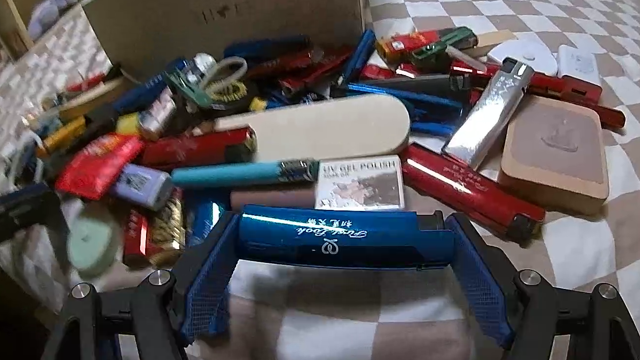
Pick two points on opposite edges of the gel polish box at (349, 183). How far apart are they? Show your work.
True size ≈ 3.9 cm
Endpoints: (315, 184), (402, 182)
Size in the image = √((402 - 315)² + (184 - 182)²) = 87 px
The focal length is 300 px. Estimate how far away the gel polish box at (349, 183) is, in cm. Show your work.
Depth = focal length × true size / size in the image = 300 × 3.9 / 87 = 13.4 cm
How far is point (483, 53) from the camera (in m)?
0.218
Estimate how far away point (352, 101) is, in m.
0.160
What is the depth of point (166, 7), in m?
0.229
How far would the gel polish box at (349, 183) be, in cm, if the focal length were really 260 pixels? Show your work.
Depth = focal length × true size / size in the image = 260 × 3.9 / 87 = 11.7 cm
